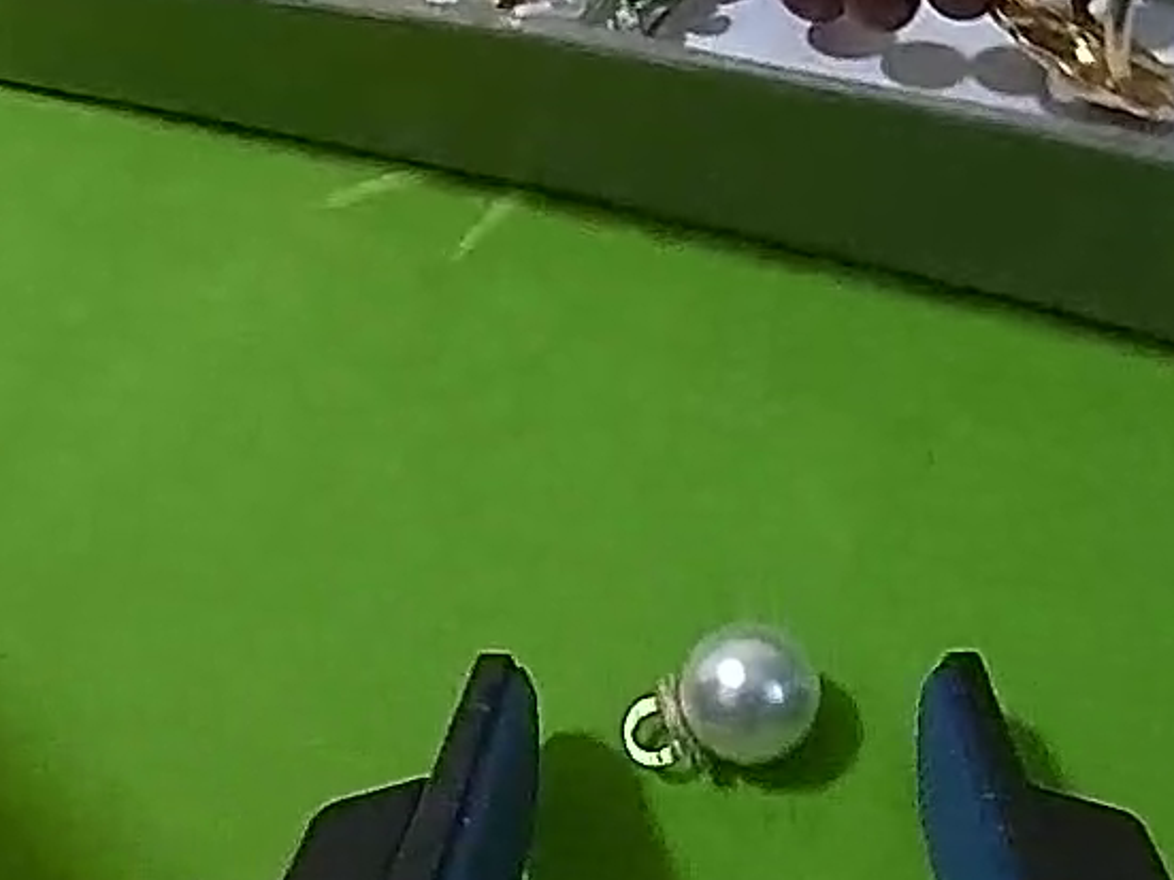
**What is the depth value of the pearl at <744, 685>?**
Depth: 124 millimetres.

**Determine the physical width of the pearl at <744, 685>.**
That'd be about 13 millimetres.

